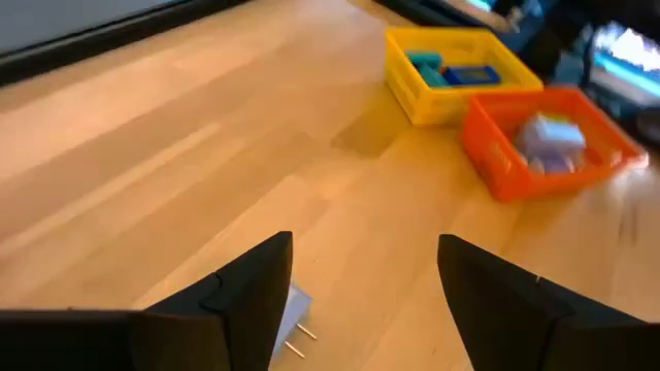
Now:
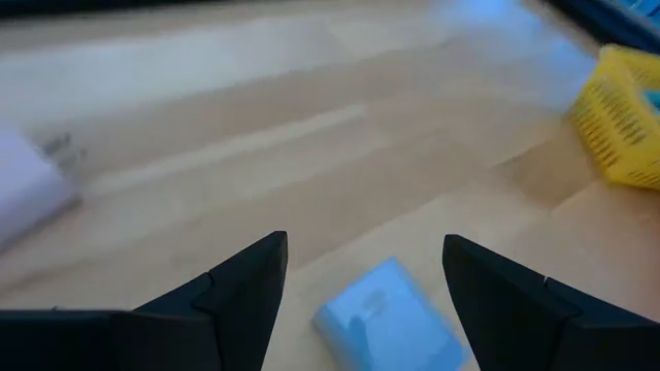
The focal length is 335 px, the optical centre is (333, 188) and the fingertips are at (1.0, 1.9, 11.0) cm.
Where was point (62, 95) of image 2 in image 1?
out of view
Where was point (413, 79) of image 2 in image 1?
[257, 88]
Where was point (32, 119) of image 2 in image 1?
out of view
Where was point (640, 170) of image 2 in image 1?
[428, 114]
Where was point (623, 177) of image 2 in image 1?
[421, 121]
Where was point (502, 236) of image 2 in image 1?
[342, 190]
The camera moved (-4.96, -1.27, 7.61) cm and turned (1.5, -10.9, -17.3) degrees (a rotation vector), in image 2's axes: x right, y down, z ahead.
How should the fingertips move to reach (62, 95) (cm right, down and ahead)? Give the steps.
In image 1: out of view, so can't triangulate
Estimated depth ≈ 20.2 cm
Right of the camera ≈ -16.6 cm
Down from the camera ≈ -5.7 cm
From the fingertips = (right, down, depth) − fingertips = (-16.6, -5.7, 20.2) − (1.0, 1.9, 11.0) = (-17.6, -7.6, 9.2) cm
Is that point where the fingertips would close? no
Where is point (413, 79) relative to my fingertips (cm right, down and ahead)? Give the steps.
In image 1: (257, 88)
Lens distortion: small
Corrected for the turn = (257, 88) rotated by (-1.5, 10.9, 17.3) degrees = (352, 91)
Disparity in x = 352 − 413 = -61 px
Pixels from centre = 352 − 333 = 19 px
Depth = (focal length × move right − pixels from centre × move ahead) ÷ disparity = (335 × (-4.96) − 19 × 7.61) ÷ (-61) = (-1661.6 − 144.59) ÷ (-61) = -1806.19 ÷ (-61) = 29.6 cm
Right of the camera = (x − centre x) × depth ÷ focal length = (413 − 333) × 29.6 ÷ 335 = 7.1 cm
Down from the camera = (y − centre y) × depth ÷ focal length = (79 − 188) × 29.6 ÷ 335 = -9.6 cm
From the fingertips = (right, down, depth) − fingertips = (7.1, -9.6, 29.6) − (1.0, 1.9, 11.0) = (6.1, -11.5, 18.6) cm
Is that point where the fingertips would close? no
